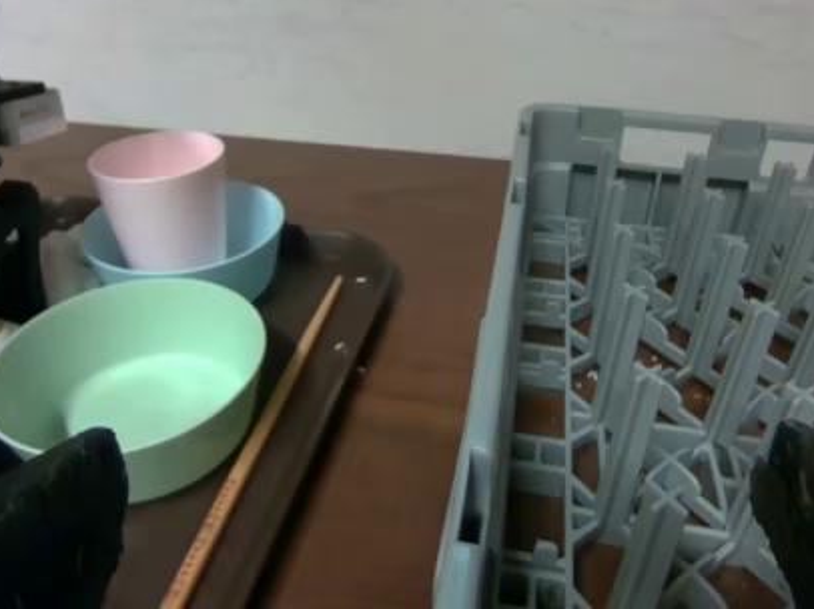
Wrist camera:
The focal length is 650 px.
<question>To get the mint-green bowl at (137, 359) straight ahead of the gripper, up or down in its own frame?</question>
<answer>down</answer>
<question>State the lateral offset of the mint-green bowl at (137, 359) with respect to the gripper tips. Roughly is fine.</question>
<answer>left: 155 millimetres</answer>
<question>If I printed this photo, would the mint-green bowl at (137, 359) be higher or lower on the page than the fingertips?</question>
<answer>higher</answer>
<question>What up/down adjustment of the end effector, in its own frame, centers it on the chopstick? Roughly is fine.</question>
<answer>down: 143 millimetres</answer>
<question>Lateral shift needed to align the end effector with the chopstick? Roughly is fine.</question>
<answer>left: 91 millimetres</answer>
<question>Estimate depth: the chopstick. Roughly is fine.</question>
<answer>about 257 millimetres</answer>
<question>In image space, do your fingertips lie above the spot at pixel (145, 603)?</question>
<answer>yes</answer>
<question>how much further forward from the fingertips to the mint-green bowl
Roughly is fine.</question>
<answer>about 211 millimetres</answer>
